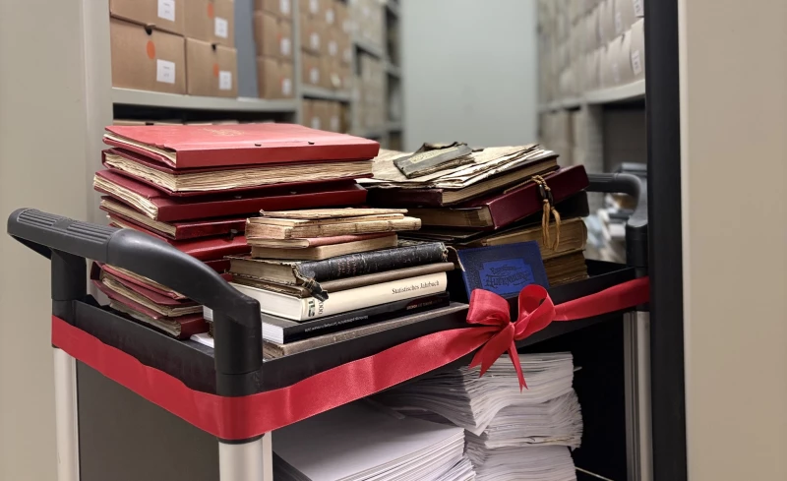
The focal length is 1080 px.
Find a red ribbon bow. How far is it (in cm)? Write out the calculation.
Location: (509, 330)
Edges: (471, 367), (541, 287)
Apparent span = √((541 - 471)² + (367 - 287)²) = 106 px
Physical span ≈ 13.9 cm
Depth = focal length × physical span / apparent span = 1080 × 13.9 / 106 = 141.6 cm
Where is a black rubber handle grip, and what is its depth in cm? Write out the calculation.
Location: (134, 260)
Edges: (12, 214), (258, 305)
Apparent span = √((258 - 12)² + (305 - 214)²) = 262 px
Physical span ≈ 29.2 cm
Depth = focal length × physical span / apparent span = 1080 × 29.2 / 262 = 120.4 cm
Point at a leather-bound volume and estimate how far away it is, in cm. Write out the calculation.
Location: (238, 145)
Edges: (104, 141), (378, 149)
Apparent span = √((378 - 104)² + (149 - 141)²) = 274 px
Physical span ≈ 36.3 cm
Depth = focal length × physical span / apparent span = 1080 × 36.3 / 274 = 143.1 cm
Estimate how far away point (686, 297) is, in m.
1.439
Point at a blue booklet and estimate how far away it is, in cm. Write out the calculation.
Location: (503, 268)
Edges: (462, 270), (543, 267)
Apparent span = √((543 - 462)² + (270 - 267)²) = 81 px
Physical span ≈ 11.1 cm
Depth = focal length × physical span / apparent span = 1080 × 11.1 / 81 = 148.0 cm
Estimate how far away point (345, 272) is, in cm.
129.9
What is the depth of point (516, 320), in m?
1.443
